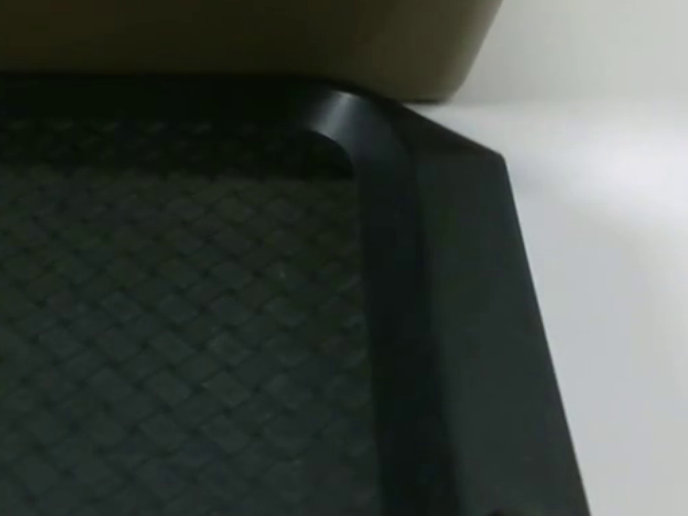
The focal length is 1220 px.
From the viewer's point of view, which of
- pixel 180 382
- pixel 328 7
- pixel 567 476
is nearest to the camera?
pixel 567 476

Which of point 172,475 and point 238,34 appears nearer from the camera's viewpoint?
point 172,475

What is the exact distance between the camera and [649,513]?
0.978ft

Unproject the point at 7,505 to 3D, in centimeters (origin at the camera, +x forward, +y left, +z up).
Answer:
(28.1, 7.9, -5.9)

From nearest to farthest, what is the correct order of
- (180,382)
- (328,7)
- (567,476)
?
1. (567,476)
2. (180,382)
3. (328,7)

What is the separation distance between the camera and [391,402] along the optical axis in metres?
0.312

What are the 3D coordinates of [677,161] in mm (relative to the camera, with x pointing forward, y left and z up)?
(411, -107, 31)

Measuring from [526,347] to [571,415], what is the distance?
0.116 feet

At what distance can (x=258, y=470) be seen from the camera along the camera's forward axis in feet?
0.966

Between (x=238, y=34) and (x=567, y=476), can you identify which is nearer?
(x=567, y=476)

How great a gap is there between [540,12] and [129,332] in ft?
0.771

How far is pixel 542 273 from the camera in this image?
0.365 m

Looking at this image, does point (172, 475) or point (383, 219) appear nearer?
point (172, 475)

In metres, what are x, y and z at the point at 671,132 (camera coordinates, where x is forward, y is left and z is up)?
(0.425, -0.108, 0.042)

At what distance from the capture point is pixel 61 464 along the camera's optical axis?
29.2cm

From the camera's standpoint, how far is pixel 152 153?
0.394m

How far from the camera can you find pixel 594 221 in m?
0.385

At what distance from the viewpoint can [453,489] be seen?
26.3 centimetres

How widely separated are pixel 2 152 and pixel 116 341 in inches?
3.96

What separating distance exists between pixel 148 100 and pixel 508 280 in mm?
154

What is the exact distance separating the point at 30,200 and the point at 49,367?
0.075m

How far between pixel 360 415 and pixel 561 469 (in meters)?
0.061

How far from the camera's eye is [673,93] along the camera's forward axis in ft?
1.455
